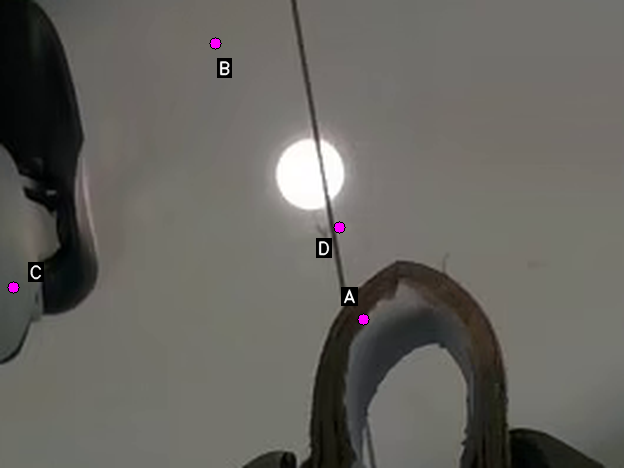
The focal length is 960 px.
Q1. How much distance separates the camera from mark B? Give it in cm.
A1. approximately 62.4 cm

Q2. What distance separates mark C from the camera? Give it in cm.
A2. approximately 33.3 cm

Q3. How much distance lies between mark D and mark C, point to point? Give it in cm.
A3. approximately 34.3 cm

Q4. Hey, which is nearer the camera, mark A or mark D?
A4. mark A

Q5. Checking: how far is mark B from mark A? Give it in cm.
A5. approximately 53.9 cm

